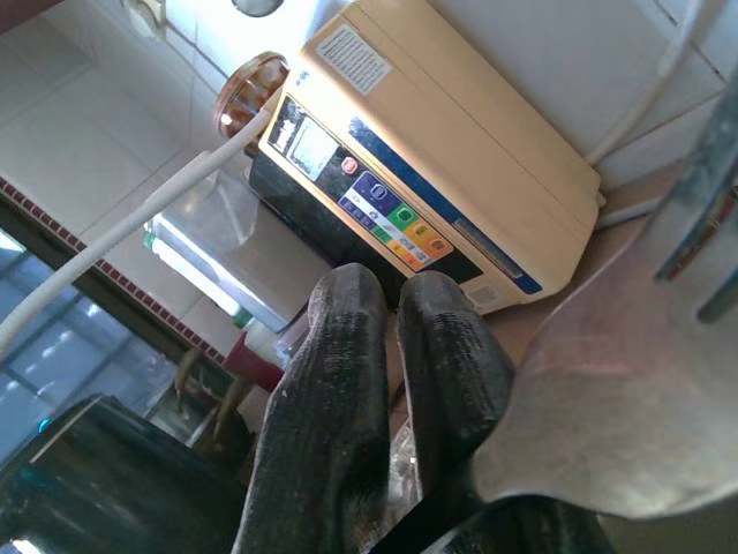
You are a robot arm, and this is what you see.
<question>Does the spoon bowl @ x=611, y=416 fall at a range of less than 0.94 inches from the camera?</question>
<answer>No</answer>
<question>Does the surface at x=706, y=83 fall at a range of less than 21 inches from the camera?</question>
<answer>Yes</answer>
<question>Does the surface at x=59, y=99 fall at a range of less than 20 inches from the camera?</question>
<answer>No</answer>
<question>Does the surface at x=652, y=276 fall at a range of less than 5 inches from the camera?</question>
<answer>Yes</answer>
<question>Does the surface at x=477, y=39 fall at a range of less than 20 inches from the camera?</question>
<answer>Yes</answer>
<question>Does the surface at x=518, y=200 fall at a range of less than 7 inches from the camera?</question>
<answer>No</answer>
